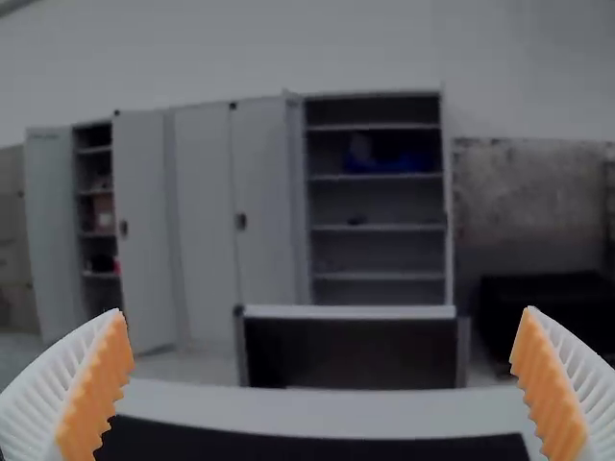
measured depth of the white tabletop at (327, 406): 1.1 meters.
deeper object, the surface at (5, 210) vs the surface at (472, 376): The surface at (5, 210).
range to the surface at (436, 197): 3.8 meters.
distance the surface at (99, 181) to the surface at (563, 18): 4.2 meters.
the surface at (231, 373) camera range: 3.5 meters.
